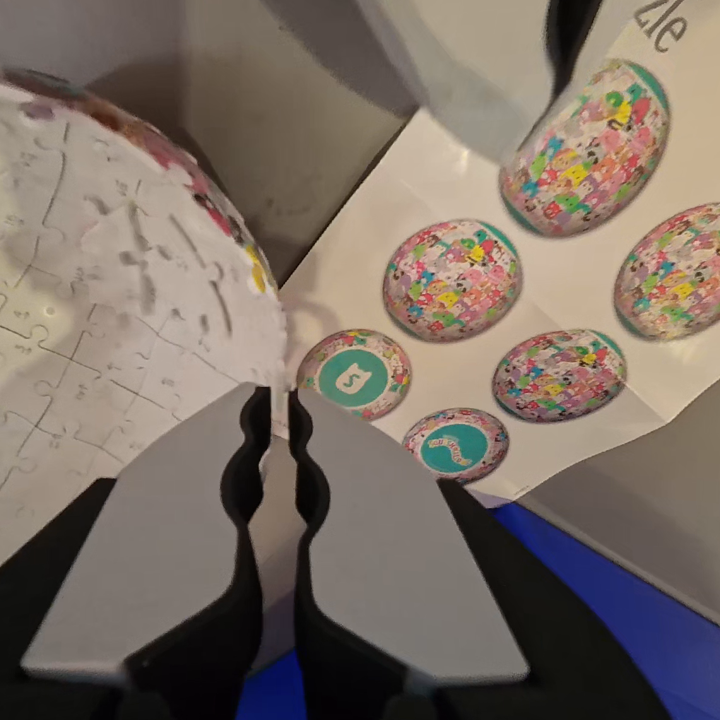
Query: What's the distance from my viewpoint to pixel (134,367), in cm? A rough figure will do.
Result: Its depth is about 17 centimetres.
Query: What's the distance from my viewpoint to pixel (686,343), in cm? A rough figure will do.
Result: Its depth is about 21 centimetres.
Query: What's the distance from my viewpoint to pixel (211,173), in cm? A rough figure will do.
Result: Its depth is about 17 centimetres.
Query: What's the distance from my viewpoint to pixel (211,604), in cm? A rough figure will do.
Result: Its depth is about 6 centimetres.
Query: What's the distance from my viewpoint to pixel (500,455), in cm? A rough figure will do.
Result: Its depth is about 23 centimetres.
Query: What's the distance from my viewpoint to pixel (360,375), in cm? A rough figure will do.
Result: Its depth is about 21 centimetres.
